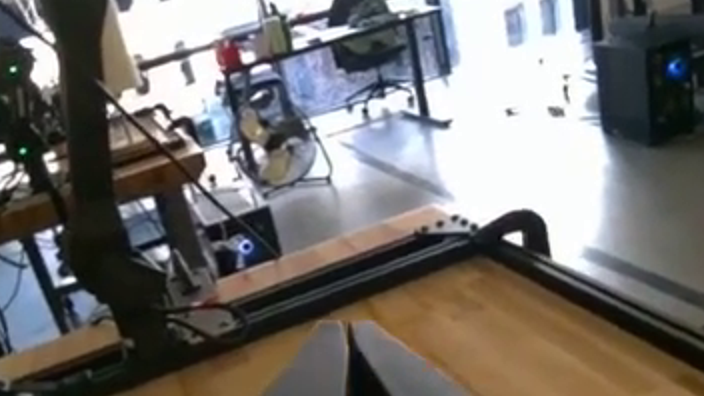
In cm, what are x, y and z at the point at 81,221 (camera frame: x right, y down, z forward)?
(-24.7, 2.1, 57.5)

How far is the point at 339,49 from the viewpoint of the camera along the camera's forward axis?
15.375ft

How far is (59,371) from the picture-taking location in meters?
0.640

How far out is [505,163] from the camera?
141.71 inches

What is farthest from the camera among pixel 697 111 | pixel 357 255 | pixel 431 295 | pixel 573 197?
pixel 697 111

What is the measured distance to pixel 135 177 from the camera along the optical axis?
151.2cm

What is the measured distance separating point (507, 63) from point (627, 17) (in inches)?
46.02

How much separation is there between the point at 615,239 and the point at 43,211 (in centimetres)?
197.8

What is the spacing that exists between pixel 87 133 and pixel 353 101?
14.113 ft

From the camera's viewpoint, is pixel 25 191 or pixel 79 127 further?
pixel 25 191

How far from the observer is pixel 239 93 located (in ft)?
13.938

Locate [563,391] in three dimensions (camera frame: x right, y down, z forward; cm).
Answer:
(15.5, 14.3, 48.9)

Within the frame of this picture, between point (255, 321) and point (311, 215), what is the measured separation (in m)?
2.839

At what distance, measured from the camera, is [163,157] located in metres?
1.632

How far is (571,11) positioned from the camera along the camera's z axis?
482.3 cm

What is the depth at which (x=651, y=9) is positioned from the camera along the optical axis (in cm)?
373.2

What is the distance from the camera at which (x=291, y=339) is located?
0.646 m

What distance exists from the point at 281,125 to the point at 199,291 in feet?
11.090

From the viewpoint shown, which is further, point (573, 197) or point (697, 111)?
point (697, 111)

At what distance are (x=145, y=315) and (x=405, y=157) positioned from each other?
3.569 metres

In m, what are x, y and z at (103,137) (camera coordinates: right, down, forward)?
(-0.226, -0.055, 0.578)

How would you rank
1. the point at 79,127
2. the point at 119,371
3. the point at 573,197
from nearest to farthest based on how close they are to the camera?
the point at 79,127
the point at 119,371
the point at 573,197
